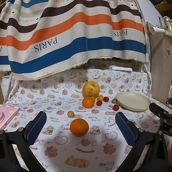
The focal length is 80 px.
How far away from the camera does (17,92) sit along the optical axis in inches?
14.37

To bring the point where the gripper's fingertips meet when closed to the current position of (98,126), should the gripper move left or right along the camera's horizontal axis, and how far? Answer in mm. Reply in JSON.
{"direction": "right", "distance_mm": 49}

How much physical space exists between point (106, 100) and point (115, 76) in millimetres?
166

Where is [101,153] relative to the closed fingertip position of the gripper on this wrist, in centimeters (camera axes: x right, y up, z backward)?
(4.6, -10.9, -0.2)

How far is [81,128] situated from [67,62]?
277mm

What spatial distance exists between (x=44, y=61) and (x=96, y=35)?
0.285 metres

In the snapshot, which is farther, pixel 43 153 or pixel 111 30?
pixel 111 30

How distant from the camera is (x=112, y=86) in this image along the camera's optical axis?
1.547 feet

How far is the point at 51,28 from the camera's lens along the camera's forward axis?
303mm

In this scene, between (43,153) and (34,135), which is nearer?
(34,135)

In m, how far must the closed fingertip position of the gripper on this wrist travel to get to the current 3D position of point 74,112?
0.176

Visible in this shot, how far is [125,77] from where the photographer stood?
1.536ft

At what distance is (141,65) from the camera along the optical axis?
1.573ft

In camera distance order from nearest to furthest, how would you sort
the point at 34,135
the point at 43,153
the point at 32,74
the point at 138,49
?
the point at 34,135
the point at 43,153
the point at 32,74
the point at 138,49

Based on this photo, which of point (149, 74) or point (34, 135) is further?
point (149, 74)

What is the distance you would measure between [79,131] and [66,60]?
290 millimetres

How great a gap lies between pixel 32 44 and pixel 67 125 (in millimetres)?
381

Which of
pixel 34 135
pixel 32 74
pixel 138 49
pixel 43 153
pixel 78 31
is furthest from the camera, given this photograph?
pixel 138 49

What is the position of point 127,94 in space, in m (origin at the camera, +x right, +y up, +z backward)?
(0.238, -0.047, -0.426)

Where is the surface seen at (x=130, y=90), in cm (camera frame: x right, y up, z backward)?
(29.9, -2.5, -49.0)

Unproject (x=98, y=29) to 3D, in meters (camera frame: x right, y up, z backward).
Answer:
(0.066, 0.286, -0.334)

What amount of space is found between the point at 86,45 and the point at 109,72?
0.210 metres

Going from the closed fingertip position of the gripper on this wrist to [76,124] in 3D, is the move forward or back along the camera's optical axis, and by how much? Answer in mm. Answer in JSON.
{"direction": "forward", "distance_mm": 52}

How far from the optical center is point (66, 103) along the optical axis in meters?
0.362

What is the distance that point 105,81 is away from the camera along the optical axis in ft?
1.513

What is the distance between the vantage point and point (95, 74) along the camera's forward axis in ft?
1.445

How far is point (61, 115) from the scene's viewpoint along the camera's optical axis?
0.875 ft
